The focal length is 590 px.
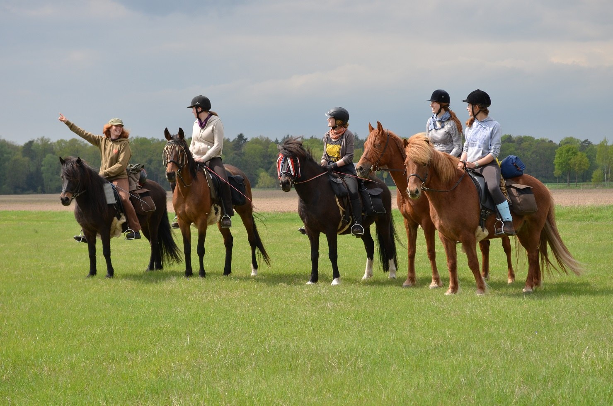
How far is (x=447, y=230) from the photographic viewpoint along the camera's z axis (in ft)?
30.1

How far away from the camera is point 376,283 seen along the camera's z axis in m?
11.3

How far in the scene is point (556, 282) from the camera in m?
10.9

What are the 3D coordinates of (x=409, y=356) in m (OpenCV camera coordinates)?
(1.02, 1.52, 5.86)

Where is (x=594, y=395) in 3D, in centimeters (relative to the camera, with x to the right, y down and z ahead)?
(226, 150, 463)

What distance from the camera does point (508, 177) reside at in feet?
32.4

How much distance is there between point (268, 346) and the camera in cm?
637

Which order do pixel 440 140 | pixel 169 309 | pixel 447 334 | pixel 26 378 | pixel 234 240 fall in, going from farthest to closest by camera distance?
1. pixel 234 240
2. pixel 440 140
3. pixel 169 309
4. pixel 447 334
5. pixel 26 378

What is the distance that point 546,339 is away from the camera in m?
6.41

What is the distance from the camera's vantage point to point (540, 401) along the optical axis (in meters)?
4.57

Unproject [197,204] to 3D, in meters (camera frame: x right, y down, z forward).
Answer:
(-2.14, 0.04, 11.61)

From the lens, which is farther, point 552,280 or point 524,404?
point 552,280

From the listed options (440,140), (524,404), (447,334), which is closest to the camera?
(524,404)

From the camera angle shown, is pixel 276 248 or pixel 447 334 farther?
pixel 276 248

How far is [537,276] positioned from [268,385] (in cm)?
659

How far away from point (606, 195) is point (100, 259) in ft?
158

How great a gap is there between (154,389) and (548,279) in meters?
8.68

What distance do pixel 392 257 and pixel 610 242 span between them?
29.4 ft

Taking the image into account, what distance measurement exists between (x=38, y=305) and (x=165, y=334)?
121 inches

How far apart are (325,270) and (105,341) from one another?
7.04 metres

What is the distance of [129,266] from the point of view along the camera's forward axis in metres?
14.6

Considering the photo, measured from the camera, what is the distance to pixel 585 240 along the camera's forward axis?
1838 cm
